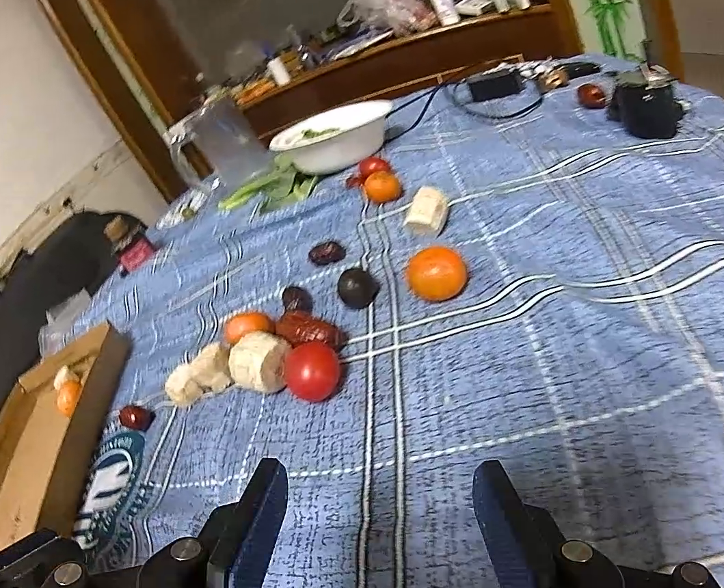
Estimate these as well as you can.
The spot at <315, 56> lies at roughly 107.8 centimetres from the camera.
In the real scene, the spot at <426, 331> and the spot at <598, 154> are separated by 22.4 centimetres, point to point.
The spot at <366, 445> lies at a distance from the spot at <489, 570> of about 8.5 centimetres.
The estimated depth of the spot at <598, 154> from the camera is 29.7 centimetres.
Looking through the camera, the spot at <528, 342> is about 19.2 centimetres away.
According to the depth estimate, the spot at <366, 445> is 18.8 centimetres from the camera.
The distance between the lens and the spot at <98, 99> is 125.9 centimetres.
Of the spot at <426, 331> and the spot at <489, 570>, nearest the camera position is the spot at <489, 570>.
